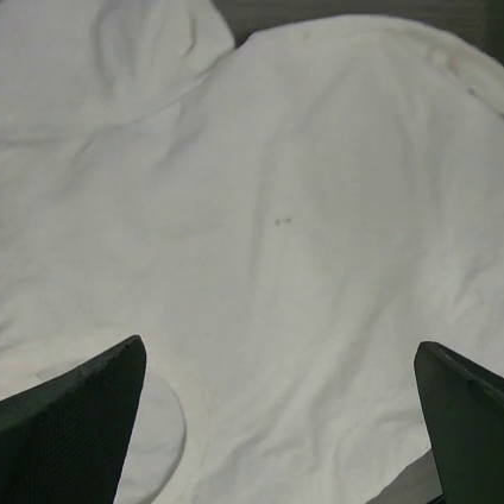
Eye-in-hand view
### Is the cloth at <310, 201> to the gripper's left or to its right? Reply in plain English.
Relative to my fingers, the cloth at <310, 201> is on my right.

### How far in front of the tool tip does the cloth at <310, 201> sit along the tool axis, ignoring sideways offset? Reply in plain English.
The forward distance from the fingertips along the tool axis to the cloth at <310, 201> is 25.4 centimetres.

